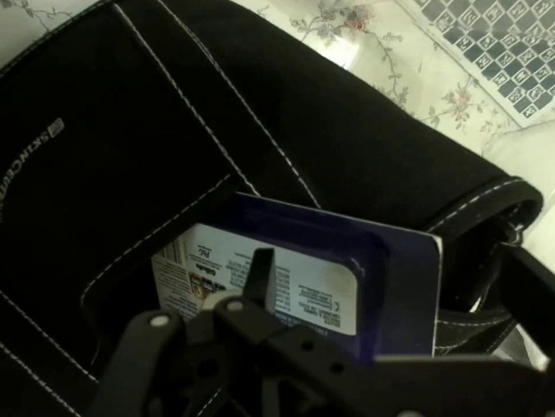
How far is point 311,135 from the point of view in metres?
0.201

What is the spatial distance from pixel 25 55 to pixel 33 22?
118 millimetres

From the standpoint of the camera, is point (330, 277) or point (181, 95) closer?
point (330, 277)

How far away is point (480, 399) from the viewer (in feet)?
0.266

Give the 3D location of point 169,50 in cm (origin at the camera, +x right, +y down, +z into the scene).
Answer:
(-5.7, -8.4, 23.3)

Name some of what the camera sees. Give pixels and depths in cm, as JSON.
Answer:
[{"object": "large black soft-sided shopping bag", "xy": [180, 163], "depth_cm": 22.2}]

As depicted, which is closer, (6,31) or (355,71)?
(6,31)

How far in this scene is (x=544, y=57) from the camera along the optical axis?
480 millimetres

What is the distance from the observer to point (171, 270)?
24.2cm

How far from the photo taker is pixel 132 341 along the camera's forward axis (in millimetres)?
102

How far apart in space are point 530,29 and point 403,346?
45.2cm

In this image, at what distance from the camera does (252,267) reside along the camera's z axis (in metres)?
0.140

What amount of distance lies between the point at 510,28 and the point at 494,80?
5.8cm

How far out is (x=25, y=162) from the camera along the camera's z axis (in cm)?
26.2

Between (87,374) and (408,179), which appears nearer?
(408,179)

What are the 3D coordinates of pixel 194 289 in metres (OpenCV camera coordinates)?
(-0.045, 0.045, 0.237)

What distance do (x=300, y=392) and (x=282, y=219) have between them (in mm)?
114

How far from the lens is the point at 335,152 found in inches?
7.66
